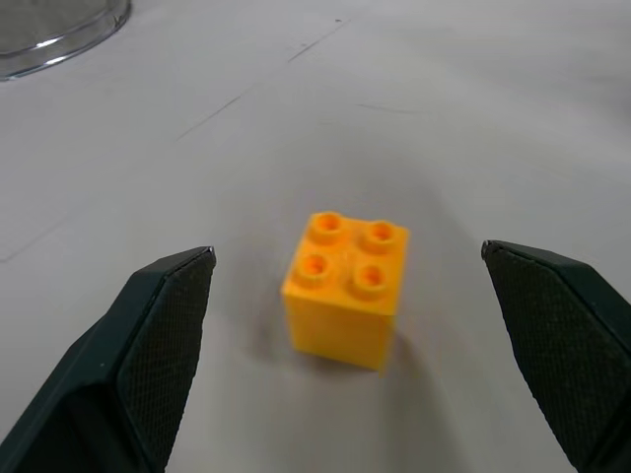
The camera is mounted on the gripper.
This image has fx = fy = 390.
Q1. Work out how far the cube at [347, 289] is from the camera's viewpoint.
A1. Somewhere near 0.107m.

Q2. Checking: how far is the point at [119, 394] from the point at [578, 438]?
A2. Best guess: 0.075m.

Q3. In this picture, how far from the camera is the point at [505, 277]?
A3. Approximately 0.091m.

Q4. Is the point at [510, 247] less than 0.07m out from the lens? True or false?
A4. False.

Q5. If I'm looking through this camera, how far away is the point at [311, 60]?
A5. Maybe 0.262m.

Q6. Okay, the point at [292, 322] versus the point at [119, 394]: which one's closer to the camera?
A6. The point at [119, 394] is closer to the camera.

